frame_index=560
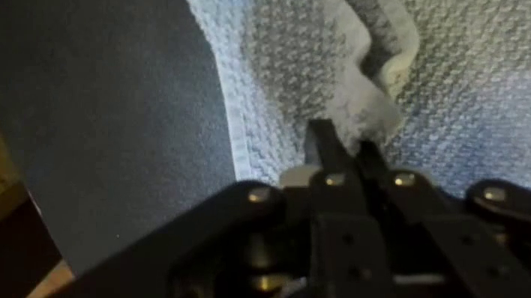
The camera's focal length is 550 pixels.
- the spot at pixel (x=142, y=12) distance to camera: 239 mm
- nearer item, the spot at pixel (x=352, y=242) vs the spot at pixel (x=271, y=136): The spot at pixel (x=352, y=242)
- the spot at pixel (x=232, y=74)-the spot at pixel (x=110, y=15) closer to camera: The spot at pixel (x=232, y=74)
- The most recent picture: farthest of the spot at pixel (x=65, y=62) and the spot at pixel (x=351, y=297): The spot at pixel (x=65, y=62)
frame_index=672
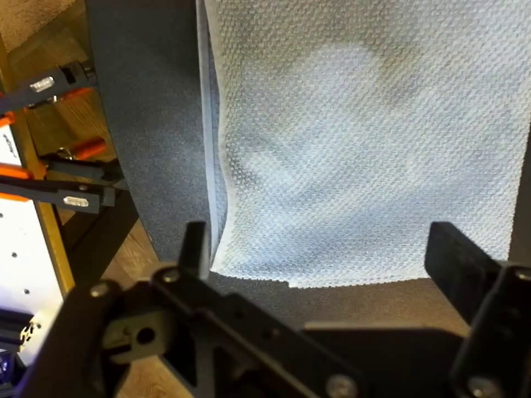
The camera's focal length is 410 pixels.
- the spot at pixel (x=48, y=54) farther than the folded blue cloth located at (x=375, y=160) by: 664 mm
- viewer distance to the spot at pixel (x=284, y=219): 334 mm
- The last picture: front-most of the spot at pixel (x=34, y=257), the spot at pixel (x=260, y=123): The spot at pixel (x=260, y=123)
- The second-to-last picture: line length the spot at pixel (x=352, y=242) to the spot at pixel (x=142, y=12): 174 mm
